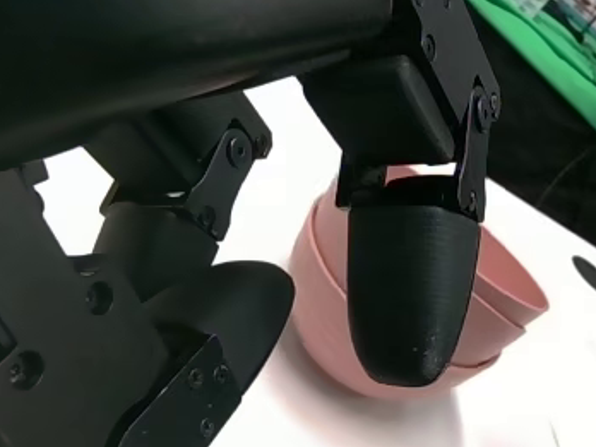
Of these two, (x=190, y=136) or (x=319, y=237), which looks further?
(x=319, y=237)

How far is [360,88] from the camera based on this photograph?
0.124 metres

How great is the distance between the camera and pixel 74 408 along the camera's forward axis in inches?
3.65

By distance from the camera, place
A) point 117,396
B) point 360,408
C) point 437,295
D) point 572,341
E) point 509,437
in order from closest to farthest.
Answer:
1. point 117,396
2. point 437,295
3. point 360,408
4. point 509,437
5. point 572,341

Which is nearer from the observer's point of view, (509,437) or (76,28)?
(76,28)

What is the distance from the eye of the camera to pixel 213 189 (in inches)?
5.62

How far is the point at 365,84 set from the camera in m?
0.123

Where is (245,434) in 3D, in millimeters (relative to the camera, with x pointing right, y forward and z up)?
(-20, 280, -84)

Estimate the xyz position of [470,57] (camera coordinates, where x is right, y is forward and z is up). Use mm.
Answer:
(35, 135, 34)

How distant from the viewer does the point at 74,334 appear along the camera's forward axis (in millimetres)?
92

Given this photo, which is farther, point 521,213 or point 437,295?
point 521,213

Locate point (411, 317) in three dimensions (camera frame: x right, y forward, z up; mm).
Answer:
(23, 137, -19)

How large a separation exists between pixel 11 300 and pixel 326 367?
0.774 feet

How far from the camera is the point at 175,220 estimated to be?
13.8 cm

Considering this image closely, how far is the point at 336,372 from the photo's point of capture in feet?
1.008

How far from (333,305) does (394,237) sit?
0.149 metres

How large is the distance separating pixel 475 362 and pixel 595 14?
5.092ft

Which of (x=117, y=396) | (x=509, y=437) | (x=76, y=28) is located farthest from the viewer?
(x=509, y=437)

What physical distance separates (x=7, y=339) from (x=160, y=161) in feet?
0.187

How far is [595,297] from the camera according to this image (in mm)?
621

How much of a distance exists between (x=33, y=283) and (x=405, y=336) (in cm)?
7.5

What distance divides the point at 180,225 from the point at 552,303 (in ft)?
1.571

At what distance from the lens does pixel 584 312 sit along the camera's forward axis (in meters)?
0.577
